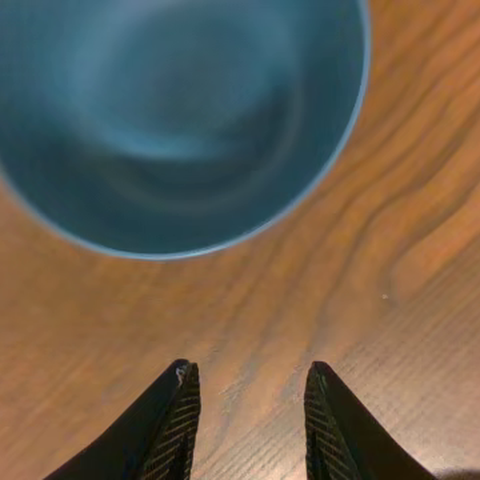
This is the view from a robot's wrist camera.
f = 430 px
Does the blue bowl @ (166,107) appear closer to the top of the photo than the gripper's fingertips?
yes
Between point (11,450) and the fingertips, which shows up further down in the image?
point (11,450)
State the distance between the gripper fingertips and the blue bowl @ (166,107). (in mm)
182
